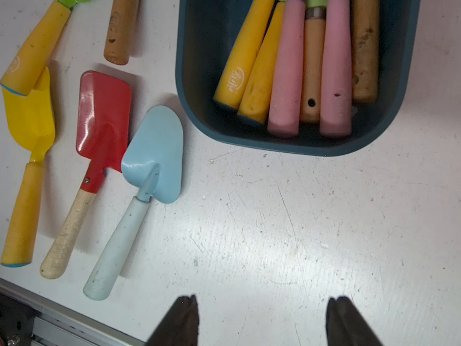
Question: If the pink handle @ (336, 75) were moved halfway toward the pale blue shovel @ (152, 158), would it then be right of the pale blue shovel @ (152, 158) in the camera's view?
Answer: Yes.

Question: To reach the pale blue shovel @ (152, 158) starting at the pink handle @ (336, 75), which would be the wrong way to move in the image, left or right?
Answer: Right.

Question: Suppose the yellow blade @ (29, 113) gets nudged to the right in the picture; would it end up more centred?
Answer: Yes.

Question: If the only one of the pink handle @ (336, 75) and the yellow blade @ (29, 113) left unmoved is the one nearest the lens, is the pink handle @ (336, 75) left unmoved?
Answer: Yes.

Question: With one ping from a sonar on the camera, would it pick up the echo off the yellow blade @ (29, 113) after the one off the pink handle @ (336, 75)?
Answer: Yes.

